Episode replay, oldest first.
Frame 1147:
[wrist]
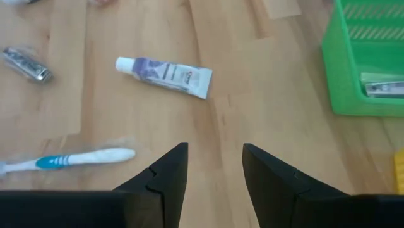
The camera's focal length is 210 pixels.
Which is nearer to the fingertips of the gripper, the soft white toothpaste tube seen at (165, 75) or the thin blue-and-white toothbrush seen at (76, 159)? the soft white toothpaste tube
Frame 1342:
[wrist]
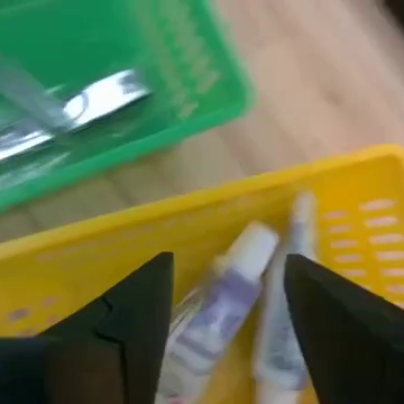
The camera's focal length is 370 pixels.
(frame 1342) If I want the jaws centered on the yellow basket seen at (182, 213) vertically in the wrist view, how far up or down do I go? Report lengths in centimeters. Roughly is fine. 1 centimeter up
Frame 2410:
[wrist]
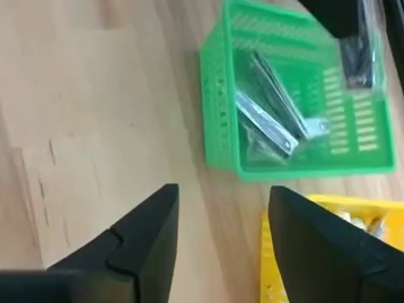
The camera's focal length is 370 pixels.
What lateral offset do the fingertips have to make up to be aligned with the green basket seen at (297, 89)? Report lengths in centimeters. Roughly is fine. 8 centimeters to the right
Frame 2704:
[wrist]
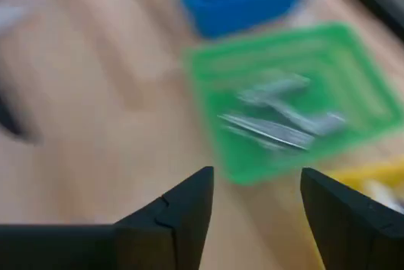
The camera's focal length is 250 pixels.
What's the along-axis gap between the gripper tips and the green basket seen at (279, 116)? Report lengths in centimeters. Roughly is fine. 12 centimeters
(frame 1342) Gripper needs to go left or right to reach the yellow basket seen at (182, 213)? left
